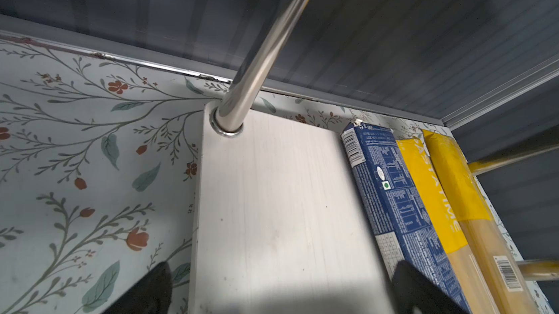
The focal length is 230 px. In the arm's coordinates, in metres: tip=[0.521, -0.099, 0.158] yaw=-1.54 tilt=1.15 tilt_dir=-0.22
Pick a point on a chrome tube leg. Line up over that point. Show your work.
Chrome tube leg: at (266, 38)
Where the gripper would land: (227, 287)
Offset right in the picture: about -0.025 m (as if seen from straight overhead; perspective puts the point's pixel right of the landing spot)
Offset up in the picture: about 0.106 m
Picture right, in the arm's axes = (cos(yaw), sin(yaw)) = (cos(-1.54), sin(-1.54)) = (0.031, -1.000)
Picture up, in the arm's axes = (-sin(yaw), cos(yaw)) = (1.000, 0.031)
Move = offset right * picture right + offset up * picture up = -0.025 * (0.031, -1.000) + 0.106 * (1.000, 0.031) = (0.105, 0.028) m
Goal = tip + move = (0.521, -0.099) + (0.105, 0.028) = (0.626, -0.071) m
Distance to move = sqrt(0.105^2 + 0.028^2) = 0.109 m
Lined up before the move (within 0.02 m)? 0.109 >= 0.02, so no
